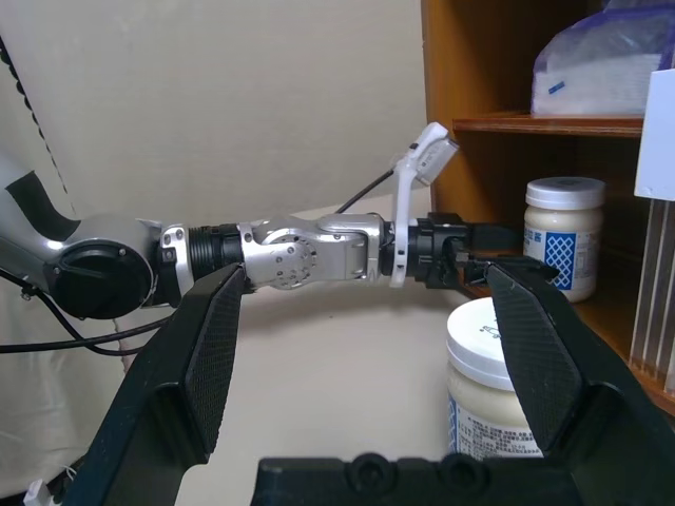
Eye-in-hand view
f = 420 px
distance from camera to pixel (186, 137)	942 mm
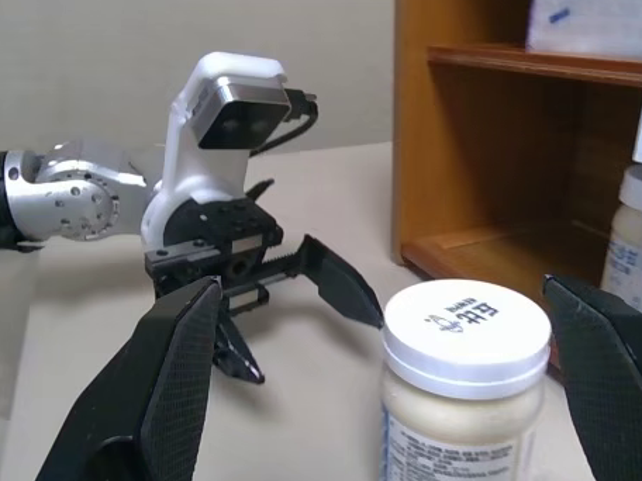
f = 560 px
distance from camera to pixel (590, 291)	96 mm
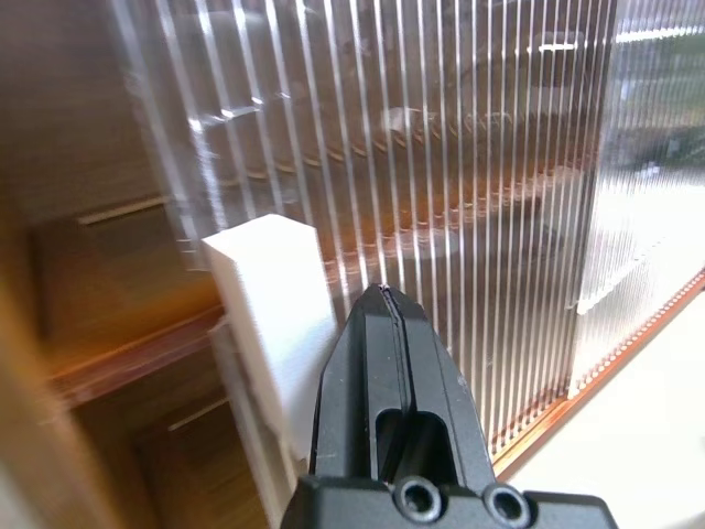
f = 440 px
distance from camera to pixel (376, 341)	78 mm
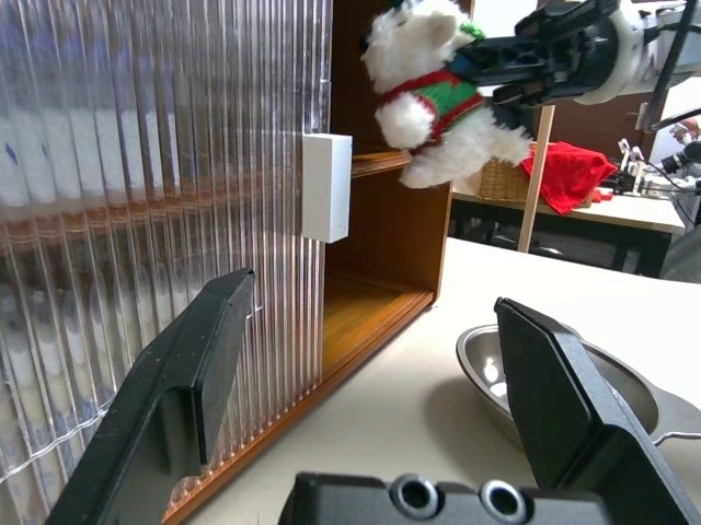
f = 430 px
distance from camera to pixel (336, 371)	331 mm
